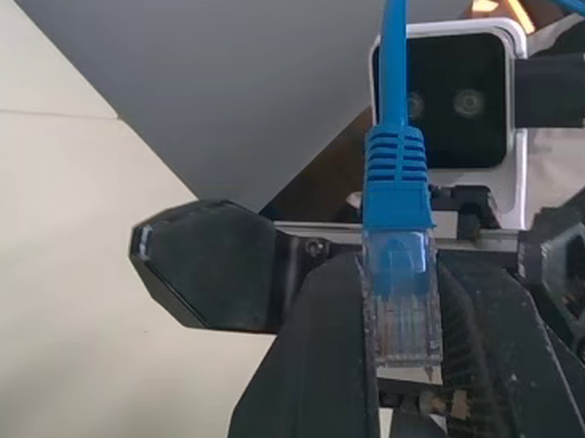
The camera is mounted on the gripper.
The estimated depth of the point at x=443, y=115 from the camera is 187 millimetres.
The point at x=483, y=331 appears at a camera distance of 72 millimetres.
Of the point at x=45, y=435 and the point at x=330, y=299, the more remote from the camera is the point at x=45, y=435.
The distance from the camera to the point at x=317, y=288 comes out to 84 millimetres.
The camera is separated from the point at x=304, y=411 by 64 millimetres.
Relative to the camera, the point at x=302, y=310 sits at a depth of 79 millimetres.
